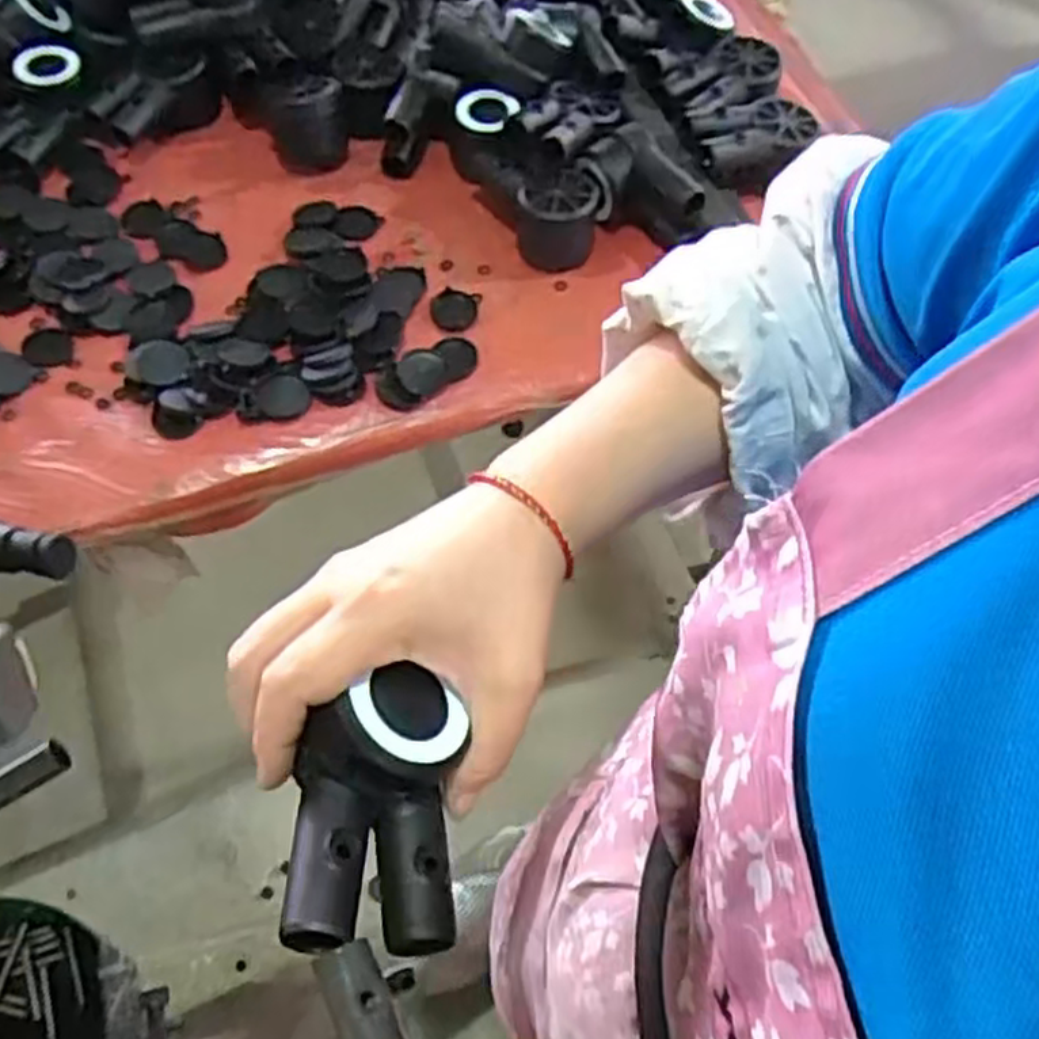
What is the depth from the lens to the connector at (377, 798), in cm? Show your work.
Opposite edges: (412, 664), (391, 956)
True size across the line of sight ≈ 9.8 cm
Apparent size = sqrt((412 - 391)^2 + (956 - 664)^2) = 293 px
Focal length ≈ 970 px
Depth = focal length * true size / apparent size = 970 * 9.8 / 293 = 32.4 cm
